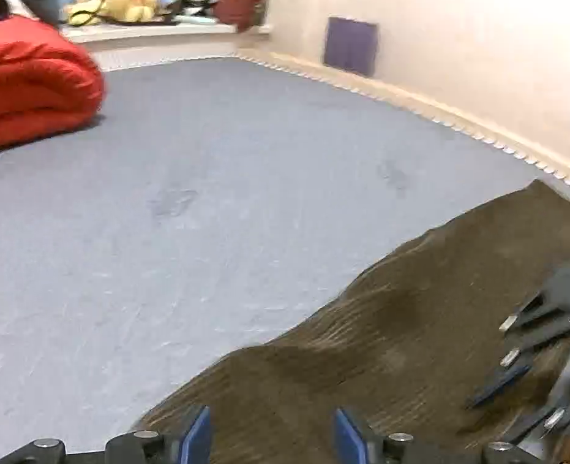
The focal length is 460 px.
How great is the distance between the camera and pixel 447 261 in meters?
0.551

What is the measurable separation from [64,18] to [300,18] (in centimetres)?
99.4

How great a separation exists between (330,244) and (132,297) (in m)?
0.254

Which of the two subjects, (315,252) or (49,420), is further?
(315,252)

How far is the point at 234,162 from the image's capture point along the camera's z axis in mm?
777

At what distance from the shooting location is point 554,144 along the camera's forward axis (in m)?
1.382

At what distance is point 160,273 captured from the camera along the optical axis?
48.6cm

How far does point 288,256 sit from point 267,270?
0.040 meters

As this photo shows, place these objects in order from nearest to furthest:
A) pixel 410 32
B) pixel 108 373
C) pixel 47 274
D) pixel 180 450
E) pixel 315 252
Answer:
1. pixel 180 450
2. pixel 108 373
3. pixel 47 274
4. pixel 315 252
5. pixel 410 32

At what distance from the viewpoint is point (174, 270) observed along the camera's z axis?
493 mm

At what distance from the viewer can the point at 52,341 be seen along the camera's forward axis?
0.375 meters

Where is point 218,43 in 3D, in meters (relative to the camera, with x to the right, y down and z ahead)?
(-0.251, -0.746, 1.683)

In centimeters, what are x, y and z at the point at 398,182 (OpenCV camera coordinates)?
(20.0, -9.1, 79.6)

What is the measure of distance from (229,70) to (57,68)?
0.804 meters

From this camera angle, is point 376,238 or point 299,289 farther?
point 376,238

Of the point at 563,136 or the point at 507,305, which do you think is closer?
the point at 507,305

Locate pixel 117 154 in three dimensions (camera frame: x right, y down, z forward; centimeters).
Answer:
(-29.7, -14.6, 77.7)

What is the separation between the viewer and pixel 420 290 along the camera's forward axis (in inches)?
18.99

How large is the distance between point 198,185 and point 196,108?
1.434 ft

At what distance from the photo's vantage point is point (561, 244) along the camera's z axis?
66.8 centimetres

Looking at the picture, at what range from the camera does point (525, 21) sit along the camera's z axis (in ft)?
4.313

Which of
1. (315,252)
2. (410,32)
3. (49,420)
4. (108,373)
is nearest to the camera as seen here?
(49,420)

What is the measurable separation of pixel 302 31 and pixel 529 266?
165.9 cm
